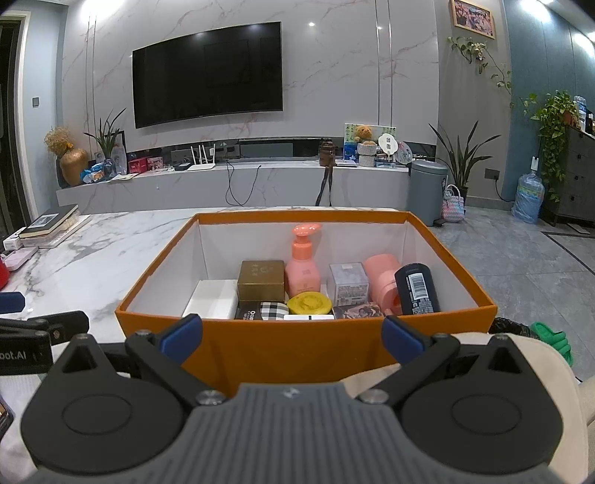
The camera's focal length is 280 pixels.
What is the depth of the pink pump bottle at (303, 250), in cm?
36.4
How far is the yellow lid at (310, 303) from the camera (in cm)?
34.4
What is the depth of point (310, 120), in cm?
189.0
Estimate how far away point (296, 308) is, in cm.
33.5
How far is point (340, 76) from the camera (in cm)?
171.5
